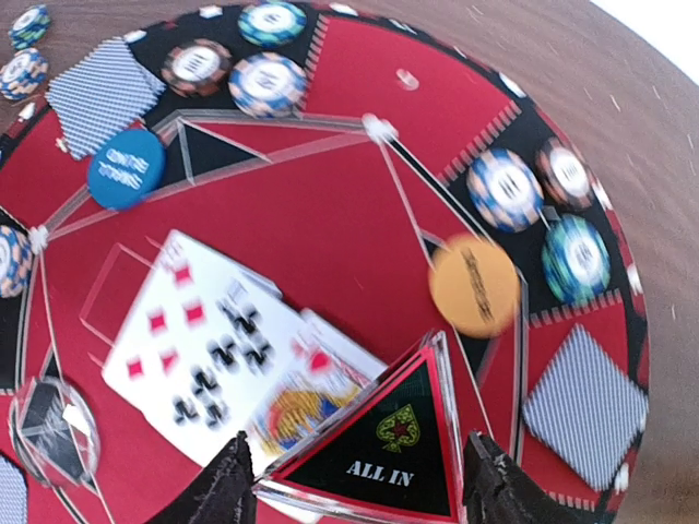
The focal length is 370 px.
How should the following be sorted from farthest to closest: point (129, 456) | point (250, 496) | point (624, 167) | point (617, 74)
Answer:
point (617, 74) > point (624, 167) > point (129, 456) > point (250, 496)

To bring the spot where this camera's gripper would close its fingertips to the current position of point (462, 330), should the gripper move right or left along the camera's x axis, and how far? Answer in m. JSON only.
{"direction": "right", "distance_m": 0.051}

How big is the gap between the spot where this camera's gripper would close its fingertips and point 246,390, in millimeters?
78

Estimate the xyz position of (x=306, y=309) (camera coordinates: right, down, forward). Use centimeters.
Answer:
(-2.2, 2.3, 16.9)

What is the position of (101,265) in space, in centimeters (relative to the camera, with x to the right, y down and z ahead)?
(-13.2, 0.4, 16.1)

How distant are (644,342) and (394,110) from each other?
0.712 feet

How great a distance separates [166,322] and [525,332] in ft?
0.591

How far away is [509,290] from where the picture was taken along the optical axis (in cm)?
17.8

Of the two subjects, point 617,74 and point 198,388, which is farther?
point 617,74

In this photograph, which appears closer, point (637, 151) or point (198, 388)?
point (198, 388)

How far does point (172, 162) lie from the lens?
0.585 ft

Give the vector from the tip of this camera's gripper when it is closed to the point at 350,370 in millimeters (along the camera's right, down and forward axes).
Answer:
(-4, -5, 66)

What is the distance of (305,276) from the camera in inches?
6.80

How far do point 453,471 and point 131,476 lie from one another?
15.7cm

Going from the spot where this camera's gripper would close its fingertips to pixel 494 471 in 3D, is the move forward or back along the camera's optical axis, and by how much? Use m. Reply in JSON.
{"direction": "back", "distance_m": 0.025}

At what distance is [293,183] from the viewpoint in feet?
0.600

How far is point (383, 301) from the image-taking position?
0.571ft

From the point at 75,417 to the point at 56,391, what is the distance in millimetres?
18

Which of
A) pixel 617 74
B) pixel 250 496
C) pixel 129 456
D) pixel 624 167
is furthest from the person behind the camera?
pixel 617 74

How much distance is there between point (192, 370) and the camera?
15.2 cm

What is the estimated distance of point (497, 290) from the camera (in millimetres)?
178

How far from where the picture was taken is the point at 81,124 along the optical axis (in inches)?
6.91

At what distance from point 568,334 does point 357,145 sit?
15.7 cm

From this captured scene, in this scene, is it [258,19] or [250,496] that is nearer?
[250,496]

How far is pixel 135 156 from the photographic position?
17.3cm

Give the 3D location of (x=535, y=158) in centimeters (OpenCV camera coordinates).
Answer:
(11.1, -6.2, 20.5)

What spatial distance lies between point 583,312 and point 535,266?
0.042 metres
